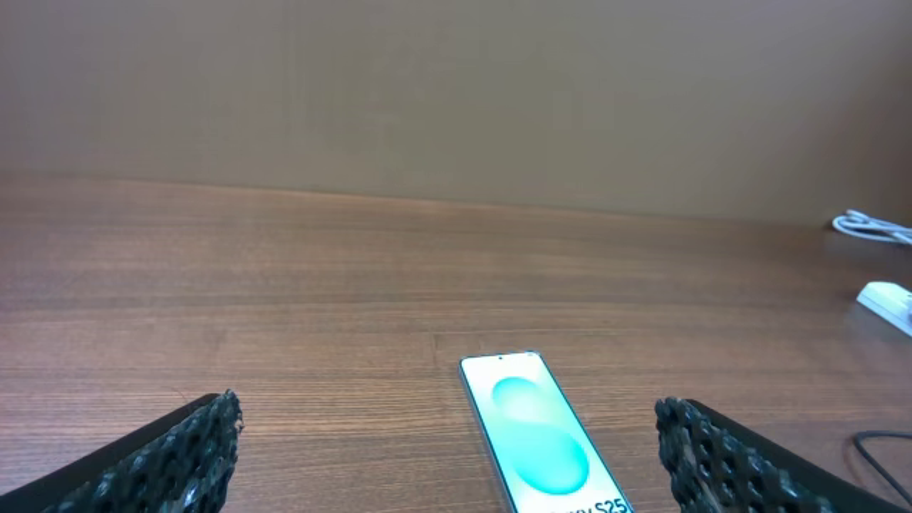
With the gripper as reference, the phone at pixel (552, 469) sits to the right.
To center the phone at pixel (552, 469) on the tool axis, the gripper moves 5.9 cm right and 16.9 cm down.
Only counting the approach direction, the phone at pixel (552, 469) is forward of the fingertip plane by 12.6 cm.
